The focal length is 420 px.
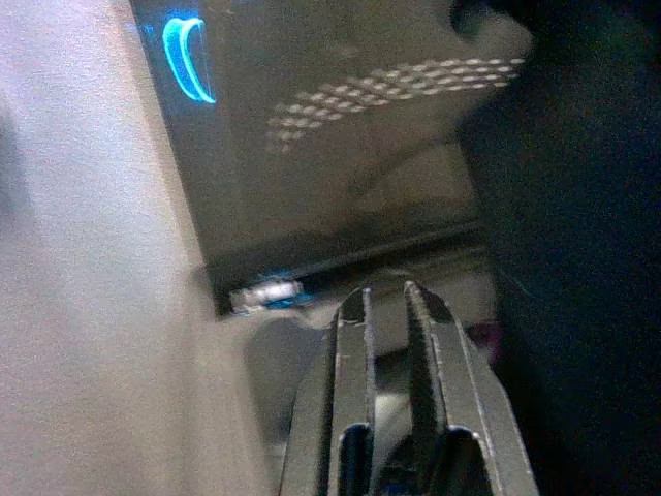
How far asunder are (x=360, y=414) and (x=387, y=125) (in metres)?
0.317

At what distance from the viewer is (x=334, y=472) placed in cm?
6.6

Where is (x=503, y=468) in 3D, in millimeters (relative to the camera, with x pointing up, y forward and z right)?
(-33, 63, 26)

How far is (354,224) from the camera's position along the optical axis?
1.184 feet

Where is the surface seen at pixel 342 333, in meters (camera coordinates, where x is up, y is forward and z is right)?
(-0.018, 0.088, 0.002)

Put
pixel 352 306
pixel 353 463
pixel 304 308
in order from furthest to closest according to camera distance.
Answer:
pixel 304 308
pixel 352 306
pixel 353 463

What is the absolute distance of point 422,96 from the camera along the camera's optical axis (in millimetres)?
356

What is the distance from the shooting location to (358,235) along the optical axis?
362mm

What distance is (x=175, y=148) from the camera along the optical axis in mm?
346

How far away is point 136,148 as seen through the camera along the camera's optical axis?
13.78 inches

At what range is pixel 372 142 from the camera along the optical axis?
357mm

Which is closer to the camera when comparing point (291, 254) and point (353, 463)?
point (353, 463)

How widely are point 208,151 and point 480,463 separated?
0.326 metres

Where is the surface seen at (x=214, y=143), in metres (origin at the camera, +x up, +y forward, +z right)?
(0.085, 0.343, -0.097)

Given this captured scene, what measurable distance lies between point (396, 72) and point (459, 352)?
317mm

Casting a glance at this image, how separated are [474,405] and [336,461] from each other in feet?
0.082

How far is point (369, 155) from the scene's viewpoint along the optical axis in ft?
1.176

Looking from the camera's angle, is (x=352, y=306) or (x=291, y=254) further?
(x=291, y=254)

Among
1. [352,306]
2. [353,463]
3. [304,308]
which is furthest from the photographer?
[304,308]

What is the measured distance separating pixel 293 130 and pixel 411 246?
141mm

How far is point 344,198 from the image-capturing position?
1.174ft

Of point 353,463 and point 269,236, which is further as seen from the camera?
point 269,236
